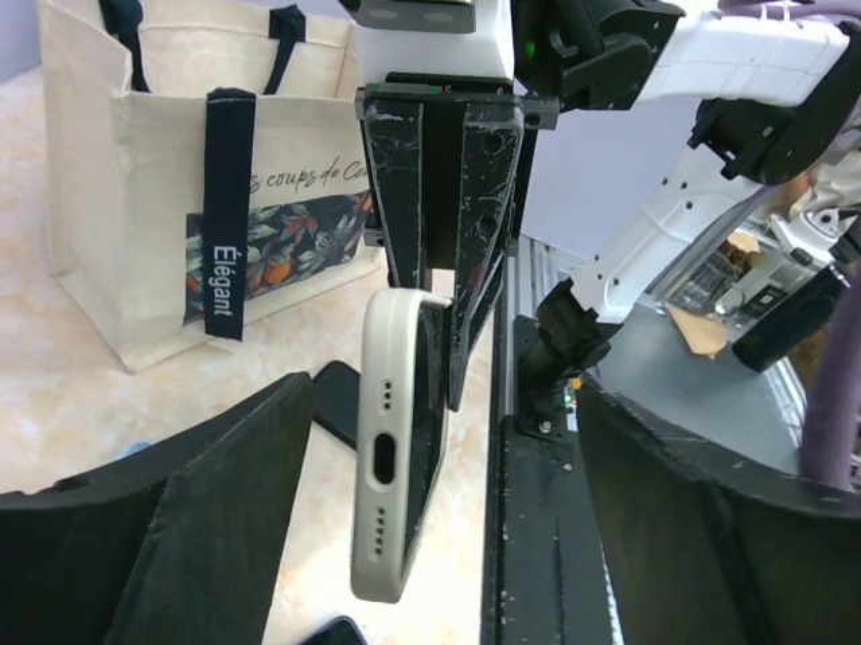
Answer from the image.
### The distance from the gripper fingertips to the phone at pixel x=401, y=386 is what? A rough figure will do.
roughly 3 cm

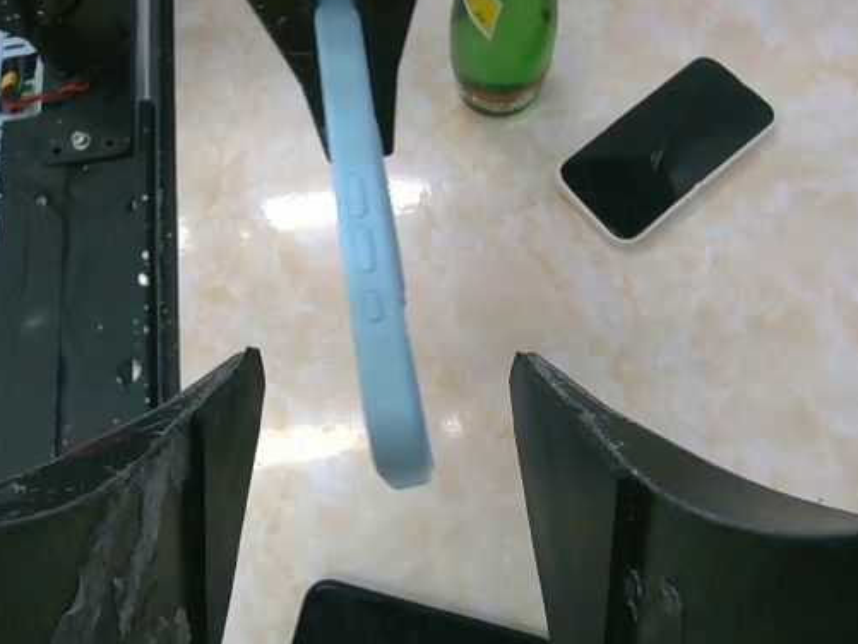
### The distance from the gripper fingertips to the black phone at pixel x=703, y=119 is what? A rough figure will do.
roughly 39 cm

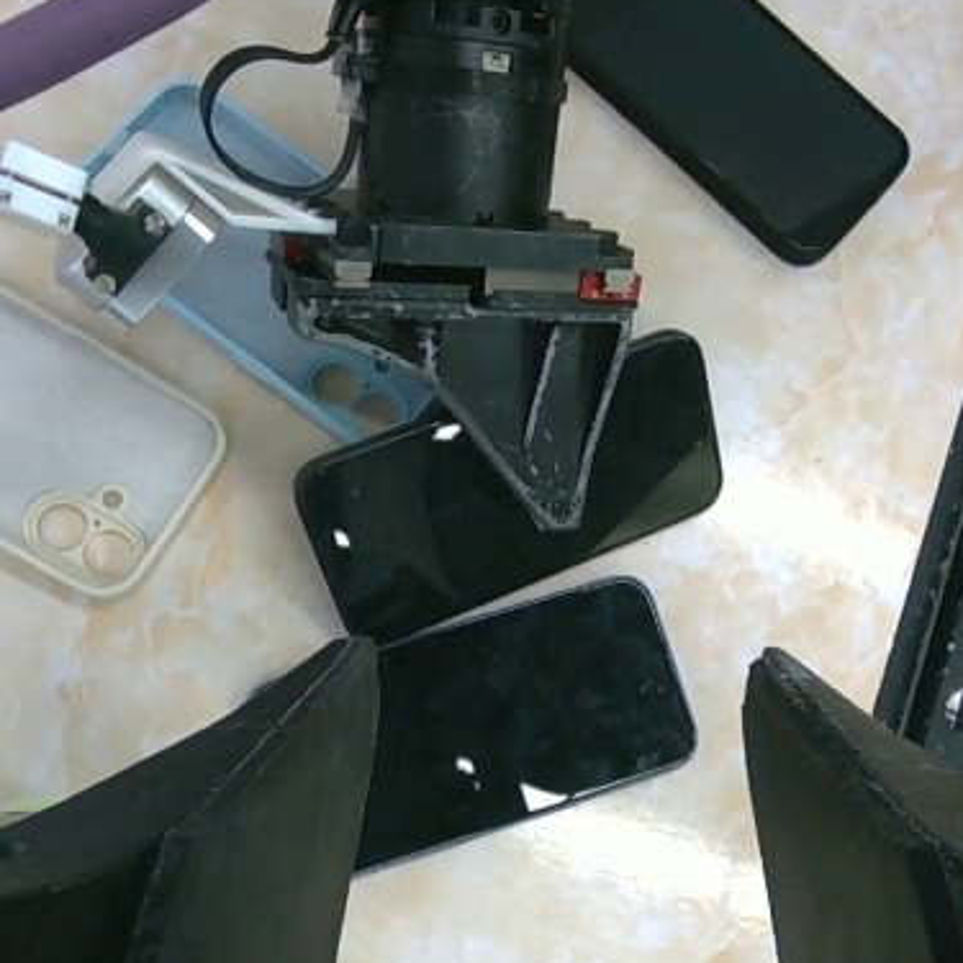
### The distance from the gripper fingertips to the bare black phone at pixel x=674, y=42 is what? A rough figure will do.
roughly 34 cm

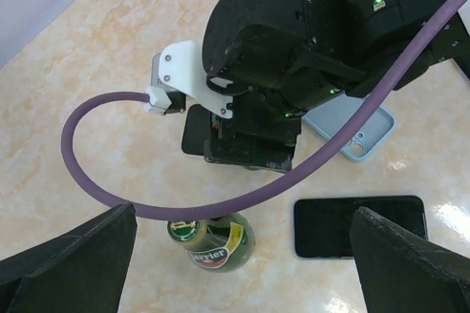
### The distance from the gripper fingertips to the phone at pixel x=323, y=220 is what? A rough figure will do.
roughly 31 cm

